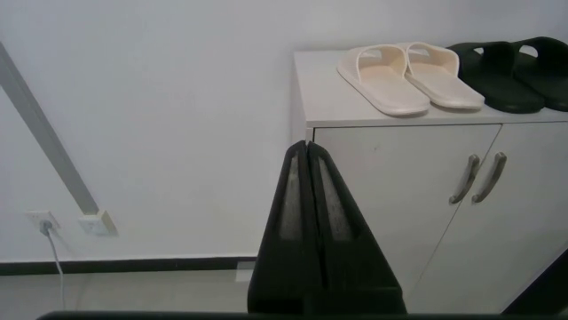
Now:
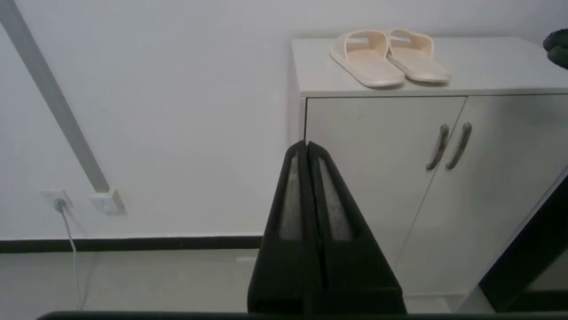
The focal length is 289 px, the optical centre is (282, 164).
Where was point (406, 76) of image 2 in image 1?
[431, 101]
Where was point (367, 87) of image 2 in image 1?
[386, 115]
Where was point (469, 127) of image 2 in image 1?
[502, 158]
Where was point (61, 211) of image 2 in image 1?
[47, 233]
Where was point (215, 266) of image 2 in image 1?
[212, 289]
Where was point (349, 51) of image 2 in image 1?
[361, 68]
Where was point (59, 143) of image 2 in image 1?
[42, 164]
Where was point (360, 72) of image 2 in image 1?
[377, 96]
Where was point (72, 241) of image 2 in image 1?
[58, 263]
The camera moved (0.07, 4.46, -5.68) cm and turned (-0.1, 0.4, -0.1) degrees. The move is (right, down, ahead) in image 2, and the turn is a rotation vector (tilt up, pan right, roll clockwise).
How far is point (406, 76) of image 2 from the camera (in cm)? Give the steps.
Same point in image 1: (431, 101)
Lens distortion: small
Without the rotation = (431, 101) rotated by (0.1, -0.4, 0.1) degrees = (429, 101)
Parallax in y = 101 − 76 = 25 px
Pixels from centre = 101 − 164 = -63 px
Depth = (focal length × move down − pixels from centre × move ahead) / parallax = (289 × 4.46 − (-63) × (-5.68)) / 25 = (1288.94 − 357.84) / 25 = 931.1 / 25 = 37.2 cm
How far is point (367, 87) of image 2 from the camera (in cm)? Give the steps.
Same point in image 1: (386, 115)
Lens distortion: small
Without the rotation = (386, 115) rotated by (0.1, -0.4, 0.1) degrees = (384, 115)
Parallax in y = 115 − 87 = 28 px
Pixels from centre = 115 − 164 = -49 px
Depth = (focal length × move down − pixels from centre × move ahead) / parallax = (289 × 4.46 − (-49) × (-5.68)) / 28 = (1288.94 − 278.32) / 28 = 1010.62 / 28 = 36.1 cm
